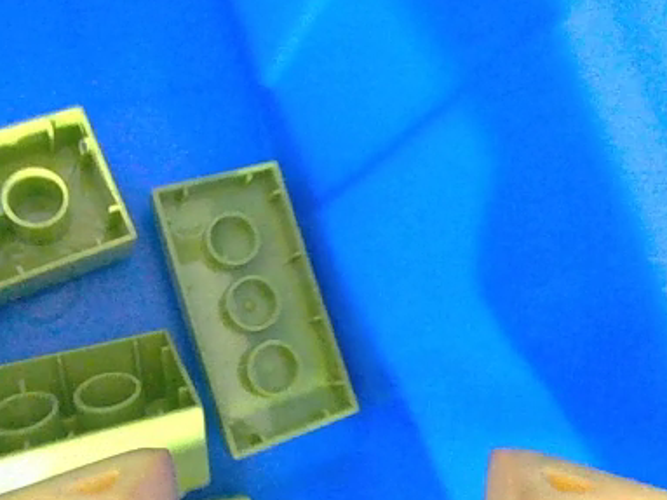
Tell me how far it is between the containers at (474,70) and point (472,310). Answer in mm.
About 42 mm.
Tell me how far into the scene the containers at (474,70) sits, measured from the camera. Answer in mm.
About 105 mm.
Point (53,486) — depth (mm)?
About 78 mm.
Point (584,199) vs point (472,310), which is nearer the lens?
Point (584,199).
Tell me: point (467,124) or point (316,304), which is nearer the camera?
Point (467,124).
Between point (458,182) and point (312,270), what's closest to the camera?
Point (458,182).
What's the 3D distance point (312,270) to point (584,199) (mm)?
About 94 mm.
